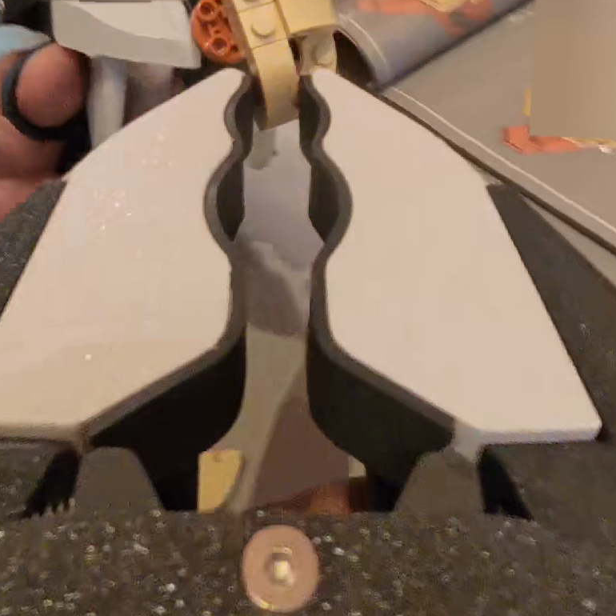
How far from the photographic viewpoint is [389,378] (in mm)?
74

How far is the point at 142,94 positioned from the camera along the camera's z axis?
0.207 metres

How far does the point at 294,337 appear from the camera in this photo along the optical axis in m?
0.239

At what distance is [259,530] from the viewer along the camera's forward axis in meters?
0.059

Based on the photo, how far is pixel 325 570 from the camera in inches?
2.28
